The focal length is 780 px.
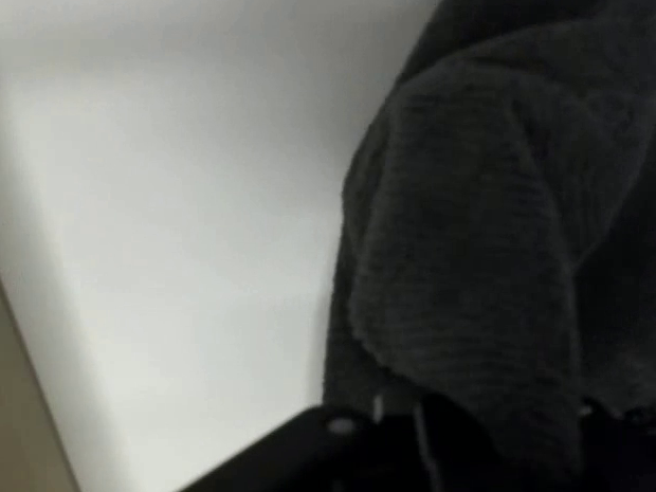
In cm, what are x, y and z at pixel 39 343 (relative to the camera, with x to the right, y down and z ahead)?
(-7.4, 2.5, 19.8)

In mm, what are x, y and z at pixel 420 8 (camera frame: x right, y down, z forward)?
(20, -52, 176)

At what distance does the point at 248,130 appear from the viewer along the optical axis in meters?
0.18

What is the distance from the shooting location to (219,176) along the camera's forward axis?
186mm

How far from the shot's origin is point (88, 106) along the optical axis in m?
0.18

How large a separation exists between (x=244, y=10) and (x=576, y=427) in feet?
0.38

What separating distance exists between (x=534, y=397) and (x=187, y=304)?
10.5 cm

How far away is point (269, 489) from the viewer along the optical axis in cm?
10.3

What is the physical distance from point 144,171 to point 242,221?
0.085 feet

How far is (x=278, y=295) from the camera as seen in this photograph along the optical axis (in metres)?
0.20

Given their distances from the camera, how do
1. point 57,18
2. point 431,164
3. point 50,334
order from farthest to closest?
point 50,334 → point 57,18 → point 431,164

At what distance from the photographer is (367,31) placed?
17.7 cm

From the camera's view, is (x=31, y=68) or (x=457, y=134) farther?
(x=31, y=68)

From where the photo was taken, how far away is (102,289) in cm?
19.4

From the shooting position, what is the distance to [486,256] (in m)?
0.12

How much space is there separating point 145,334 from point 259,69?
0.07 metres

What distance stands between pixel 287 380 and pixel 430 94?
0.10 m

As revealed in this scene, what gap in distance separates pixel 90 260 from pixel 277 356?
53 mm

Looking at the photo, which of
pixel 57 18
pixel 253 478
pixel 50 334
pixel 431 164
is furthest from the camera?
pixel 50 334

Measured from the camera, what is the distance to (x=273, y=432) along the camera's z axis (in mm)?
118

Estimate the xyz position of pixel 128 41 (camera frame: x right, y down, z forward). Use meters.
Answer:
(-0.045, -0.046, 0.177)

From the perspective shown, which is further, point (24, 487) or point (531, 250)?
point (24, 487)
